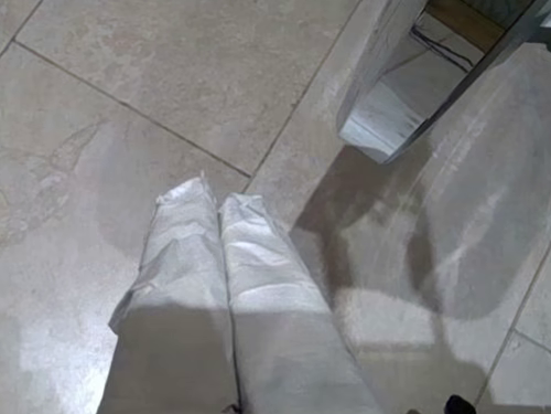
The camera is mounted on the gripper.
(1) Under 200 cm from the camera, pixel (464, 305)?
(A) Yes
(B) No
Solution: (A)
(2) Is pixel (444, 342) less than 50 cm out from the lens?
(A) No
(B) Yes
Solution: (A)
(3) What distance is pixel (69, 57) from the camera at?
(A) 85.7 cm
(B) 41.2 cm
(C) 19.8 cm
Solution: (A)
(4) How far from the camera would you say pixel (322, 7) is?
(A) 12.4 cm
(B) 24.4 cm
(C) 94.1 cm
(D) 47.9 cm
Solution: (C)
